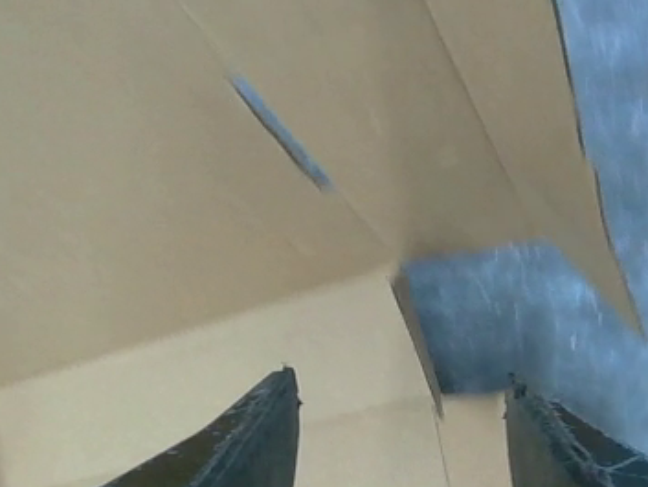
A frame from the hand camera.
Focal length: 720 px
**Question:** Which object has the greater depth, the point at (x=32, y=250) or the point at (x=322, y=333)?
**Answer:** The farther one is the point at (x=322, y=333).

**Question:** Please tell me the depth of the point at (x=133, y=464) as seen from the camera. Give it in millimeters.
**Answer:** Roughly 375mm from the viewpoint.

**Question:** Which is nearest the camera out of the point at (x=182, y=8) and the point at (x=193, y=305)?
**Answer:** The point at (x=182, y=8) sits closer.

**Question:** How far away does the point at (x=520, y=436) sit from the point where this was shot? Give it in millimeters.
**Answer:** Roughly 125mm.

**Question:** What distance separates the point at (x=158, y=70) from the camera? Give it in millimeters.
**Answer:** Approximately 215mm.

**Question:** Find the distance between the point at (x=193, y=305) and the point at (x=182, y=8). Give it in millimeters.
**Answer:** Looks like 184mm.

